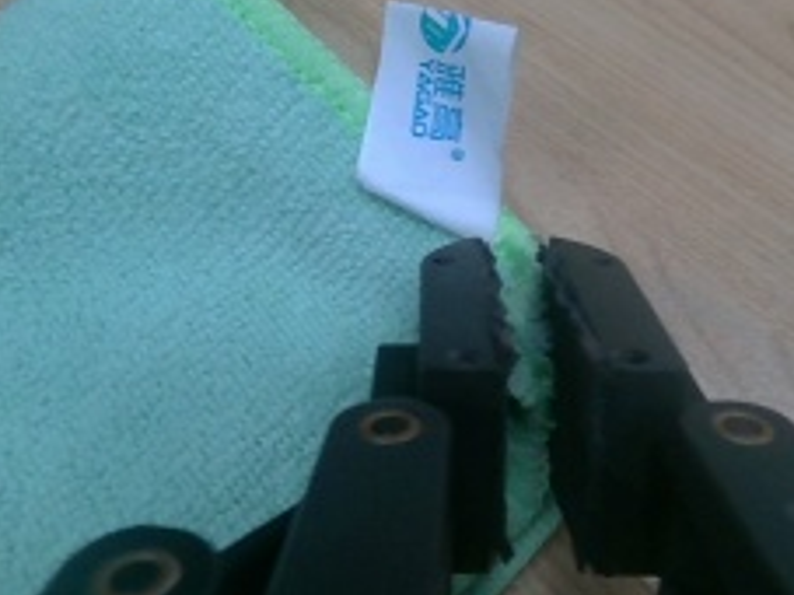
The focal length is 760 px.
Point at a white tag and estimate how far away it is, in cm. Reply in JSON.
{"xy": [442, 78], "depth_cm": 11.6}
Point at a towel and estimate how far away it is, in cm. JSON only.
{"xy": [57, 306], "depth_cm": 10.8}
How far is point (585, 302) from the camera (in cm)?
8.4
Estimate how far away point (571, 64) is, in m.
0.133
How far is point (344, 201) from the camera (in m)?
0.110
